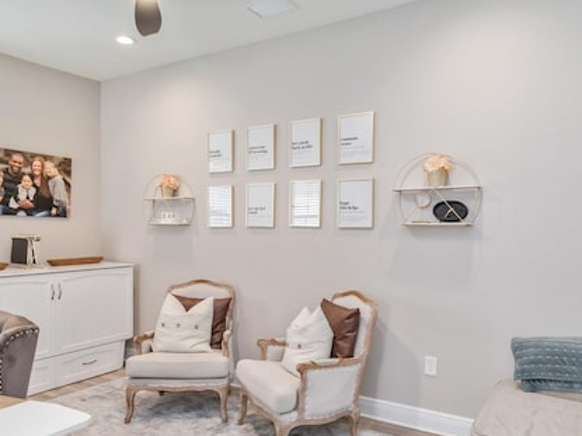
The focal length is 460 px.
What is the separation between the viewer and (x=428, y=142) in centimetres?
306

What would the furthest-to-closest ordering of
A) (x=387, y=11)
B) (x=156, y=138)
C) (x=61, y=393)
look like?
(x=156, y=138), (x=61, y=393), (x=387, y=11)

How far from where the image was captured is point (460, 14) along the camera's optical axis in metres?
2.96

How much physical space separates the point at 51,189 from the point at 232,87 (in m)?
2.06

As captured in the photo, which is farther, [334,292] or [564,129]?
[334,292]

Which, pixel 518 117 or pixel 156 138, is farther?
pixel 156 138

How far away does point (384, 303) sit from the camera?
10.5 feet

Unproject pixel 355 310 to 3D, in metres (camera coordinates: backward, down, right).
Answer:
(-3.06, 0.62, 0.44)

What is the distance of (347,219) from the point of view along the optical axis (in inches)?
132

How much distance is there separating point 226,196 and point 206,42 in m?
1.29

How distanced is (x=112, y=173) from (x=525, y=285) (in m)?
4.04

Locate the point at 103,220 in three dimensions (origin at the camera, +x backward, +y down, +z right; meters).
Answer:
(-5.01, 0.04, -1.97)

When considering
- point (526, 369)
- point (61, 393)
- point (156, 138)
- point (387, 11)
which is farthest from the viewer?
point (156, 138)

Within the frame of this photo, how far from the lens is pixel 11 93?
4.35 m

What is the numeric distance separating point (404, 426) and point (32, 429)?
7.89 feet

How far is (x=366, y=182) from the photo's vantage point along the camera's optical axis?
10.8 ft

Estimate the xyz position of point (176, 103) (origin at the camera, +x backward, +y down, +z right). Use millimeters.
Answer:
(-4443, -1070, -1064)

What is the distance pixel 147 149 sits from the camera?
4.65 m

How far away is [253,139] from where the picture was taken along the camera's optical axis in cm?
389

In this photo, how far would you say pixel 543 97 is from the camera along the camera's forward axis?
2.68 meters

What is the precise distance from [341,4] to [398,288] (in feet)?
6.52

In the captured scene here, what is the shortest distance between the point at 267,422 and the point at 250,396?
34 cm

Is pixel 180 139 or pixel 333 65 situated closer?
pixel 333 65
